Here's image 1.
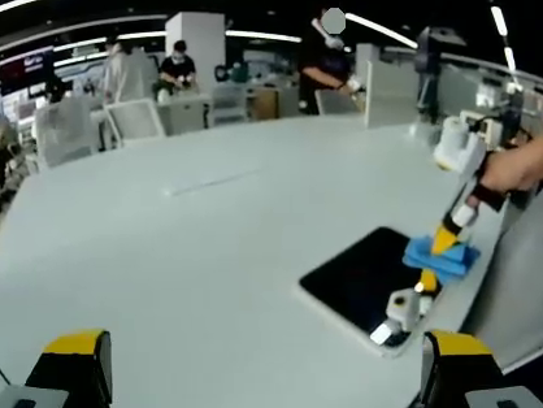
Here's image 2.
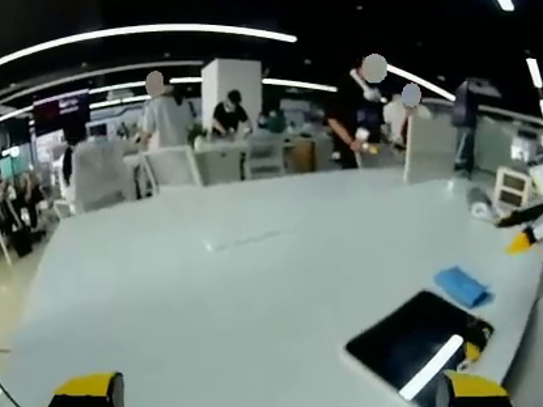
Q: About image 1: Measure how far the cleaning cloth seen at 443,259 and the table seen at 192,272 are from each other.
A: 376 mm
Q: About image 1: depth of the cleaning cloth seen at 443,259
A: 358 mm
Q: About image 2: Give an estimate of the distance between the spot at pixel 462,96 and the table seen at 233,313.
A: 2386 mm
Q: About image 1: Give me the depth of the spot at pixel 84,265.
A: 365 mm
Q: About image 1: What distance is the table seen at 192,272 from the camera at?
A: 373 mm
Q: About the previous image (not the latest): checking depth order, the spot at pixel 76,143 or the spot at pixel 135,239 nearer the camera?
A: the spot at pixel 135,239
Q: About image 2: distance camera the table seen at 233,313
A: 402 mm
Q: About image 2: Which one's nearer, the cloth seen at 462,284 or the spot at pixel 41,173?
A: the cloth seen at 462,284
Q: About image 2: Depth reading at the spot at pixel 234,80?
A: 5564 mm
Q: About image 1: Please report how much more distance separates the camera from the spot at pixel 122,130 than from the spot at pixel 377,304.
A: 1517 mm
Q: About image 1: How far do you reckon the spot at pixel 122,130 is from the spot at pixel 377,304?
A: 2087 mm
